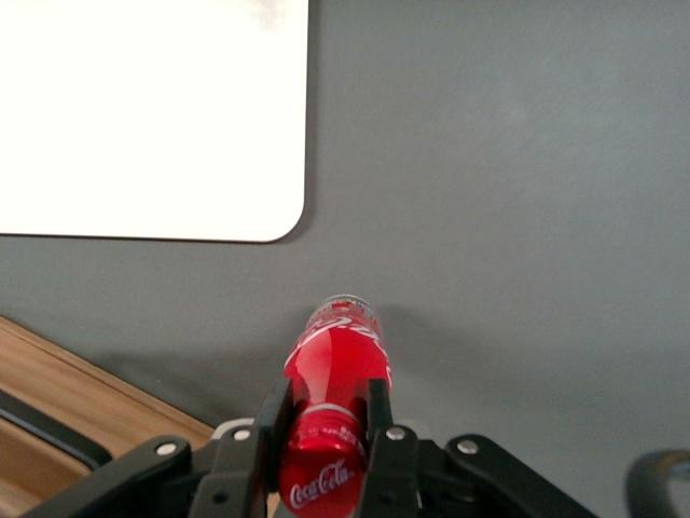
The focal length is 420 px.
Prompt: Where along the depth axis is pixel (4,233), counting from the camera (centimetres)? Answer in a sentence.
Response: The z-distance from the camera to pixel (4,233) is 38.1 centimetres.

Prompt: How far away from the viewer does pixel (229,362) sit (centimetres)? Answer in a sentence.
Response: The range from the camera to pixel (229,362) is 37.4 centimetres.

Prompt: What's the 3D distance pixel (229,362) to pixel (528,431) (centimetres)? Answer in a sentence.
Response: The Euclidean distance from pixel (229,362) to pixel (528,431) measures 27.2 centimetres.

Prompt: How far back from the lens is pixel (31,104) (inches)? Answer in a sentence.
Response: Seen from the camera, pixel (31,104) lies at a depth of 14.4 inches.

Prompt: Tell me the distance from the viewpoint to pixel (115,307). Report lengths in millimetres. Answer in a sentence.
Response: Looking through the camera, pixel (115,307) is about 378 millimetres away.

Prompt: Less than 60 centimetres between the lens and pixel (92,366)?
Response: yes

